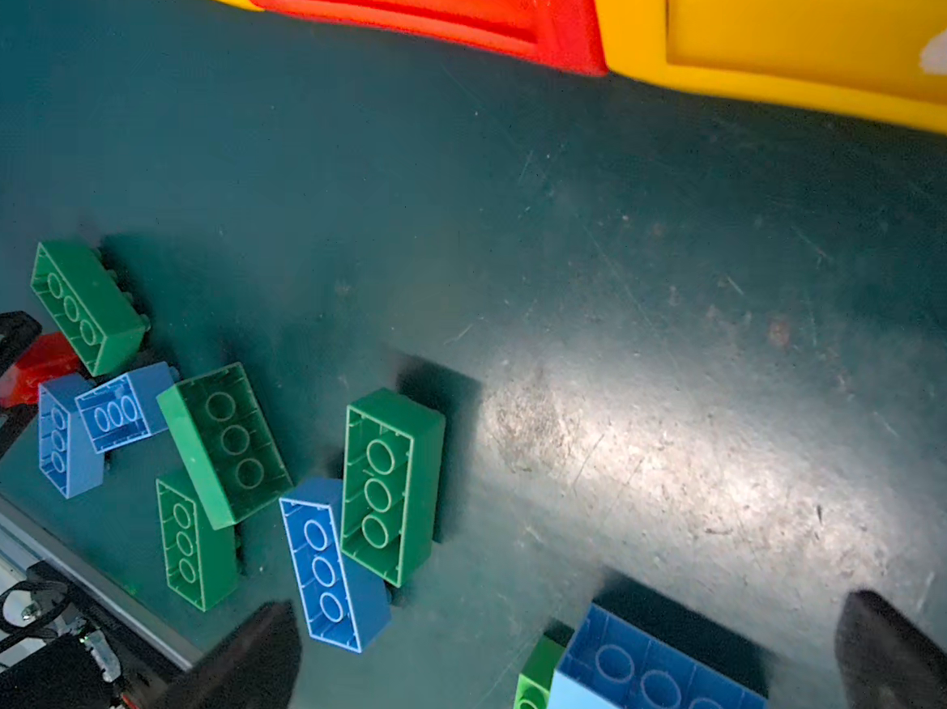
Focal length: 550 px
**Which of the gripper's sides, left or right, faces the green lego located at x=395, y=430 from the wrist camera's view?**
left

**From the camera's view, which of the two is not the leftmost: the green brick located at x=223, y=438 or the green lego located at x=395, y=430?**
the green lego

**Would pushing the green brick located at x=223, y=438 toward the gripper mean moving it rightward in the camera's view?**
yes

